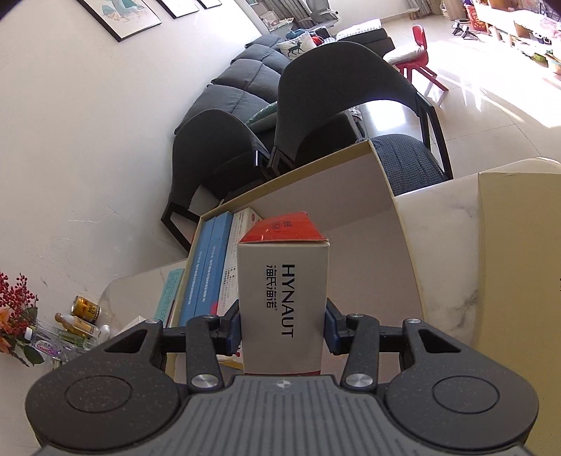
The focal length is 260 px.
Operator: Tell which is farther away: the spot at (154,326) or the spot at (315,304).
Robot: the spot at (315,304)
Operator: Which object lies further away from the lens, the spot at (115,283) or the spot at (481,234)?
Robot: the spot at (115,283)
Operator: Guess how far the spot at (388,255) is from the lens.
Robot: approx. 28.3 cm
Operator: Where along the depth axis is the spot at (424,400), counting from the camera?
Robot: approx. 4.7 cm
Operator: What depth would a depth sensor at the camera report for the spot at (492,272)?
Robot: approx. 17.4 cm
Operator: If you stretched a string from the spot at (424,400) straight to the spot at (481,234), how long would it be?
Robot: approx. 24.5 cm
